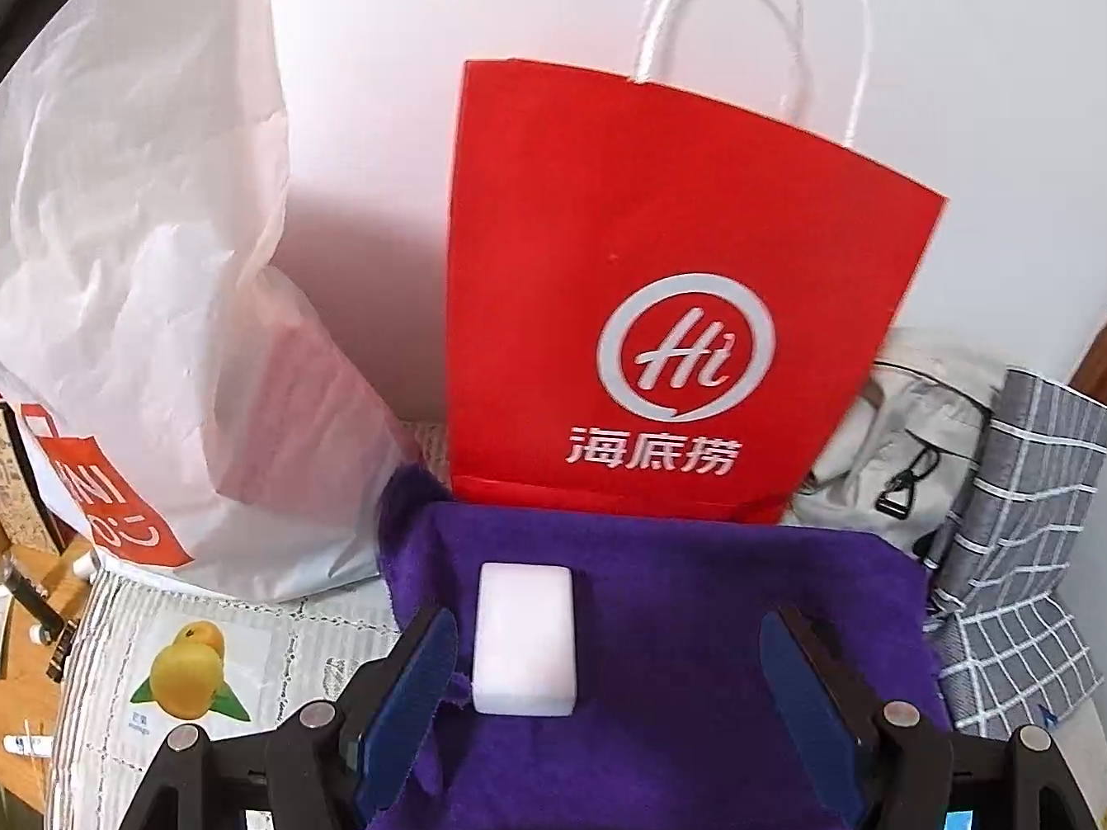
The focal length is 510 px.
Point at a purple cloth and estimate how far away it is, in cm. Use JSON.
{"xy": [674, 780], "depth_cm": 23.8}
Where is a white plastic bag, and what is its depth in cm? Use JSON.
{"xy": [188, 396], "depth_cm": 12.3}
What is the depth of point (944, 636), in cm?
30.8
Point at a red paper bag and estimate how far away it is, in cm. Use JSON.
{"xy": [679, 280], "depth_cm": 20.4}
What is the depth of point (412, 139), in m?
0.235
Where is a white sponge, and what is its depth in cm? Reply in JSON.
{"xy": [523, 672], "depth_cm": 23.0}
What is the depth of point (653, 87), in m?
0.144
